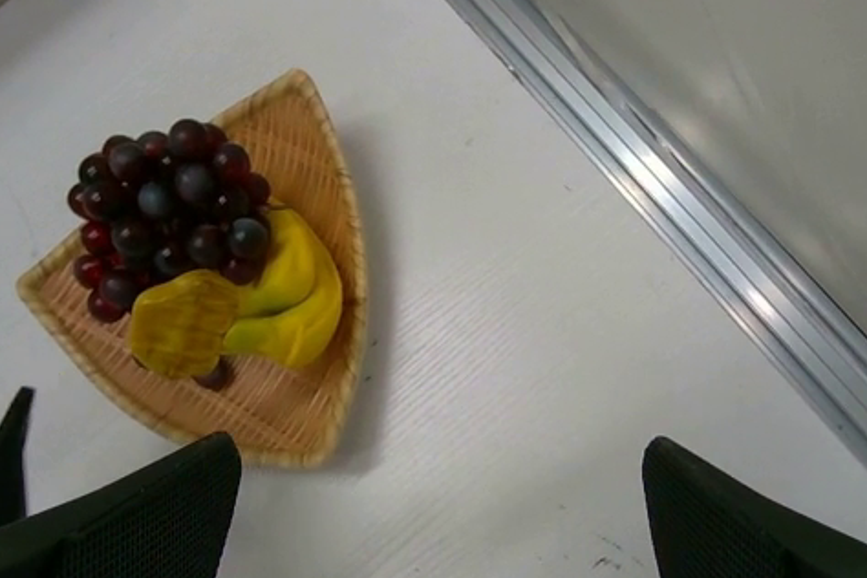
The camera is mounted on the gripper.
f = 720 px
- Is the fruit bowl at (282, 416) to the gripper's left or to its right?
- Left
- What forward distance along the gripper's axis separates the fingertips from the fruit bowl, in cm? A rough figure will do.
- Approximately 16 centimetres
